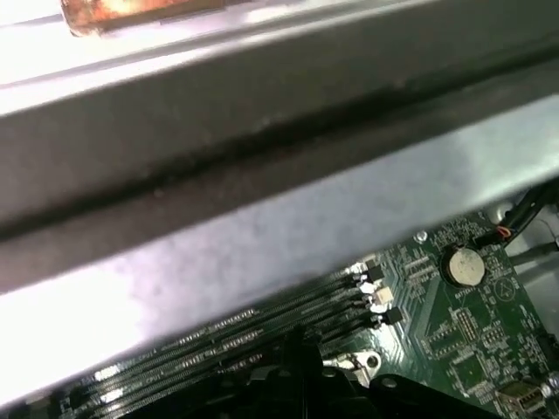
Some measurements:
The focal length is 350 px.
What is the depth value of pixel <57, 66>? About 204 mm.
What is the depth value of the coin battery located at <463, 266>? About 180 mm.
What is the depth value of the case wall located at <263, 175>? About 26 mm.
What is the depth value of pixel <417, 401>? About 81 mm.
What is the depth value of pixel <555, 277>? About 208 mm.
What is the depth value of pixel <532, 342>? About 182 mm.
